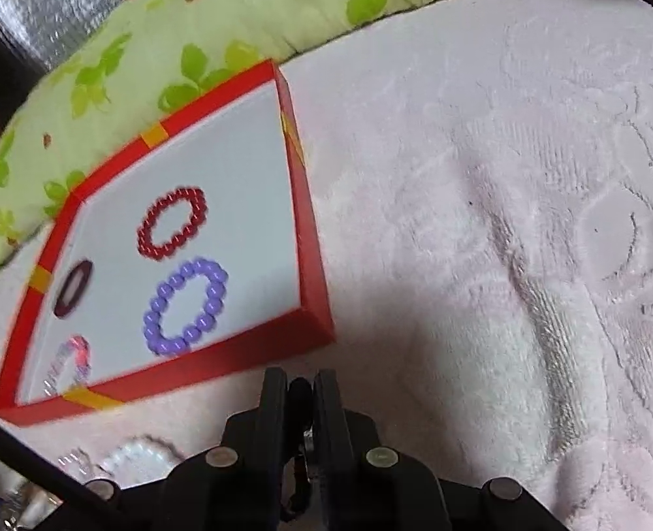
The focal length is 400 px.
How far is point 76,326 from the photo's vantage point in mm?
254

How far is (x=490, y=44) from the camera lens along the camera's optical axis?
263 millimetres

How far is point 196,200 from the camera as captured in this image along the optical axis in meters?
0.266

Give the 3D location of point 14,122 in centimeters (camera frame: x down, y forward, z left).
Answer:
(-22.9, 45.5, 47.9)

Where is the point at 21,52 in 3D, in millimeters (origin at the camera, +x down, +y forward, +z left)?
(-594, 740, 813)

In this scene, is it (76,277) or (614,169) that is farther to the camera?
(76,277)

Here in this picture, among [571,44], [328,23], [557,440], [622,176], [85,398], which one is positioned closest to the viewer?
[557,440]

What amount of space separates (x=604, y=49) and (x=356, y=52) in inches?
8.59

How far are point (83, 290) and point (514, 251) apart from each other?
299 mm

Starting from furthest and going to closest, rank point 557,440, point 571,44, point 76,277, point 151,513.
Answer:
1. point 76,277
2. point 571,44
3. point 557,440
4. point 151,513

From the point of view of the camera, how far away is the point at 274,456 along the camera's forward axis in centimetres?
7.8

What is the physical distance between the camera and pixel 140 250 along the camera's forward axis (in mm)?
263

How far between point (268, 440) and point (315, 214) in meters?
0.155

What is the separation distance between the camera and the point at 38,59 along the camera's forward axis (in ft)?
2.550

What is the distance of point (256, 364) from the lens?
0.172 m

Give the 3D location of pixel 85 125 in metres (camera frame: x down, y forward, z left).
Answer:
(-0.168, 0.389, 0.279)

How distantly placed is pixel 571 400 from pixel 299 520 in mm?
105

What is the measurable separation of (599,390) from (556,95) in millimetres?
182

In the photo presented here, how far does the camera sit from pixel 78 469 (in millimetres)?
180

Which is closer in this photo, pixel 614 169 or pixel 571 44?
pixel 614 169

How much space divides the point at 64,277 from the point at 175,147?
0.529 feet

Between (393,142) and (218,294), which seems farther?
(393,142)

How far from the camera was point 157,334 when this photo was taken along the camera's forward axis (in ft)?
0.671
